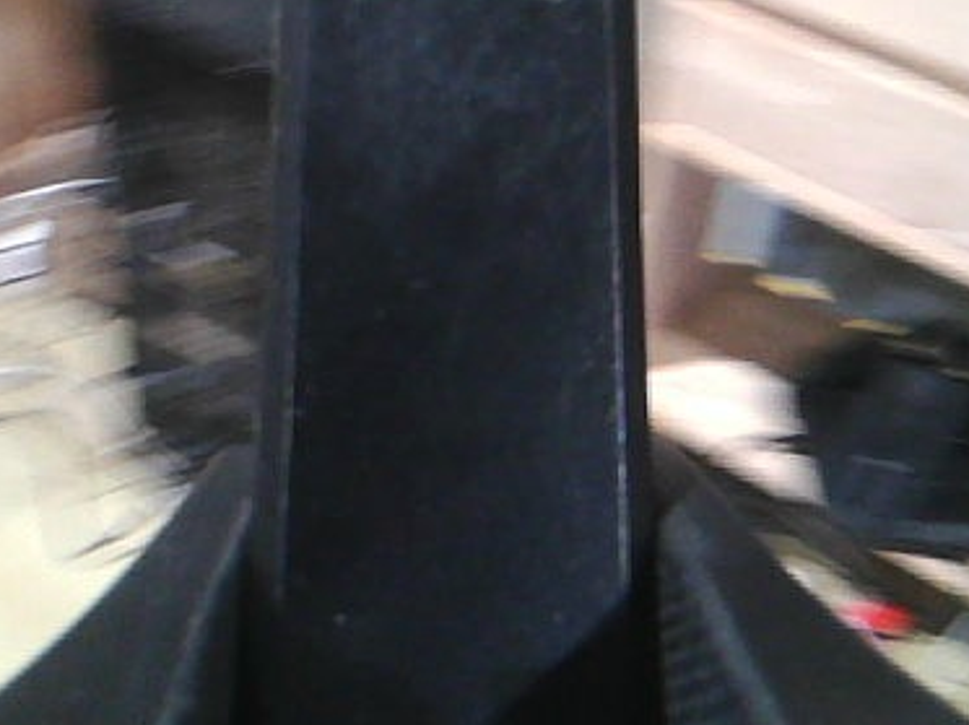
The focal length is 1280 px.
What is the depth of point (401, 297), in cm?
10.8
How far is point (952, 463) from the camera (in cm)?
124.1
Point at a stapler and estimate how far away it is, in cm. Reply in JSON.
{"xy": [455, 292], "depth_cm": 10.8}
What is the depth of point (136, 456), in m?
1.471
